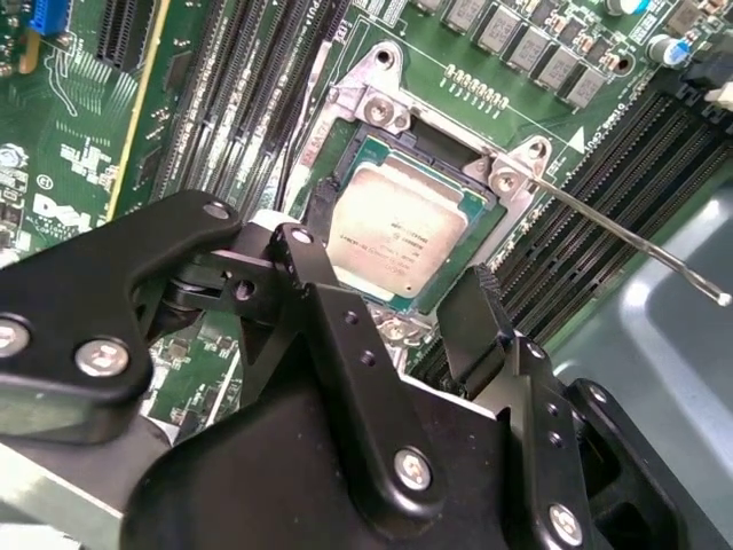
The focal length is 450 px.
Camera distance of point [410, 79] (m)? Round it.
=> around 0.13 m
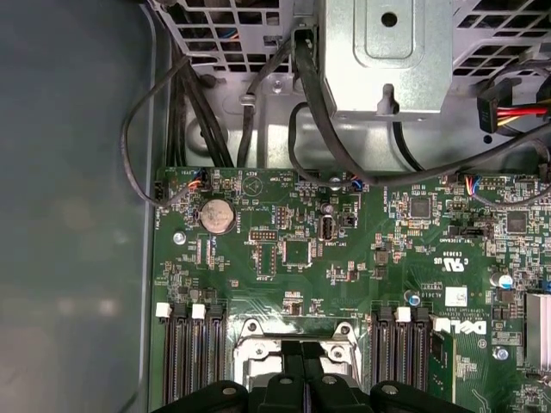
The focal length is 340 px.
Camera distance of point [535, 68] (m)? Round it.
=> around 0.19 m
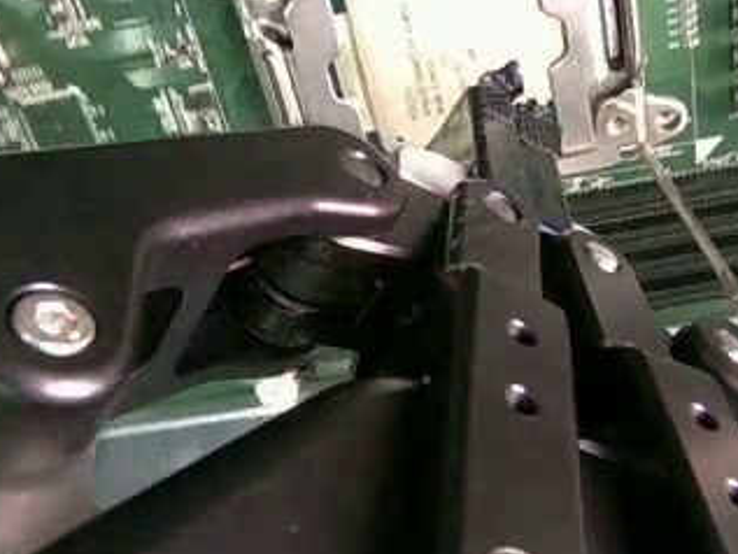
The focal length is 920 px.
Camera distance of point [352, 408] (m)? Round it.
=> around 0.09 m
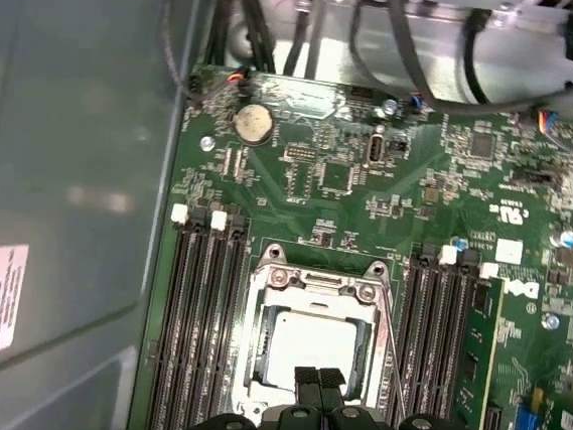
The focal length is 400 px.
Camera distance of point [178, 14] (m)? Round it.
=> around 0.20 m
